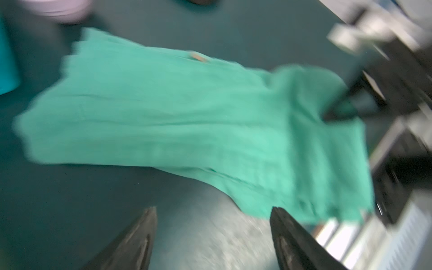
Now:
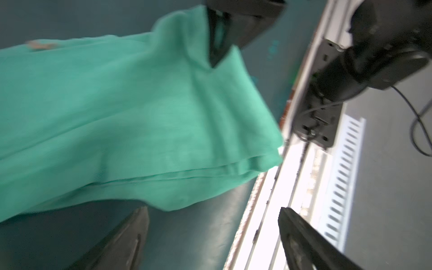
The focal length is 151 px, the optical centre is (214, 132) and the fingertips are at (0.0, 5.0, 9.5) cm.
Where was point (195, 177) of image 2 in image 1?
[277, 199]
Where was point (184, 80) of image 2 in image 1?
[282, 117]
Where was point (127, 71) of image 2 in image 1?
[247, 97]
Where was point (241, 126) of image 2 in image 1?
[337, 177]
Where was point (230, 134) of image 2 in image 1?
[321, 178]
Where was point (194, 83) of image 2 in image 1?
[293, 123]
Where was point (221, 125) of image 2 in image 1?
[313, 167]
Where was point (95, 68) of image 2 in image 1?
[226, 86]
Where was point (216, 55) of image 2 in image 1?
[334, 116]
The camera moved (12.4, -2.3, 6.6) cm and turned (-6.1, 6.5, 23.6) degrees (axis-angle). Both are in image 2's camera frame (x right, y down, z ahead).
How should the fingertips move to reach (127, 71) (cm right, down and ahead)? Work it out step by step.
In image 1: (247, 97)
Lens distortion: small
Corrected for the turn = (247, 97) rotated by (6.1, -6.5, -23.6) degrees = (210, 73)
Parallax in x = 210 - 127 = 83 px
Pixels from centre = 210 - 214 = -4 px
Depth = (focal length · move right - pixels from centre · move ahead) / parallax = (151 · 12.4 - (-4) · 6.6) / 83 = (1872.4 - (-26.4)) / 83 = 1898.8 / 83 = 22.9 cm
Right of the camera ≈ -13.2 cm
Down from the camera ≈ -8.6 cm
From the fingertips = (right, down, depth) - fingertips = (-13.2, -8.6, 22.9) - (0.0, 5.0, 9.5) = (-13.2, -13.6, 13.4) cm
If I closed now, would that point be between the fingertips? no
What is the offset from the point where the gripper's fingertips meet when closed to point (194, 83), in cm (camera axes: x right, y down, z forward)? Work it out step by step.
In image 1: (293, 123)
Lens distortion: small
Corrected for the turn = (293, 123) rotated by (6.1, -6.5, -23.6) degrees = (261, 81)
Parallax in x = 261 - 194 = 67 px
Pixels from centre = 261 - 214 = 47 px
Depth = (focal length · move right - pixels from centre · move ahead) / parallax = (151 · 12.4 - 47 · 6.6) / 67 = (1872.4 - 310.2) / 67 = 1562.2 / 67 = 23.3 cm
Right of the camera ≈ -3.1 cm
Down from the camera ≈ -7.0 cm
From the fingertips = (right, down, depth) - fingertips = (-3.1, -7.0, 23.3) - (0.0, 5.0, 9.5) = (-3.1, -12.0, 13.8) cm
If I closed now, would that point be between the fingertips? no
